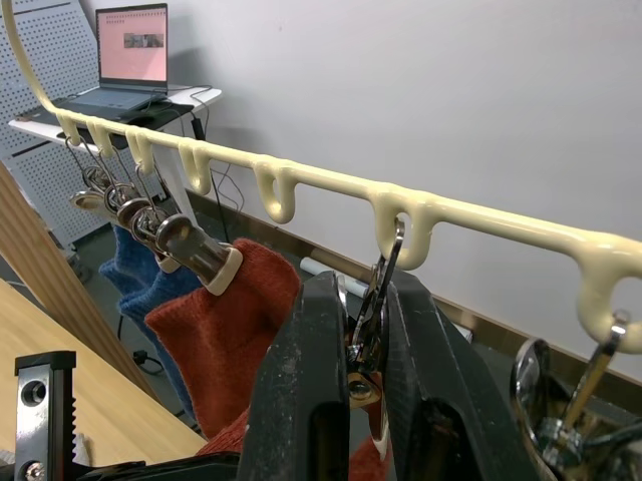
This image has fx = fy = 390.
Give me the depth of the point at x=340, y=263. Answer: 130 cm
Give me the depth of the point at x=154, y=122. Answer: 95 cm
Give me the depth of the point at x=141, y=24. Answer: 108 cm
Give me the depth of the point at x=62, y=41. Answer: 128 cm
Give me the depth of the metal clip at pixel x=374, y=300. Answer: 9 cm
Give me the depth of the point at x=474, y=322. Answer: 108 cm
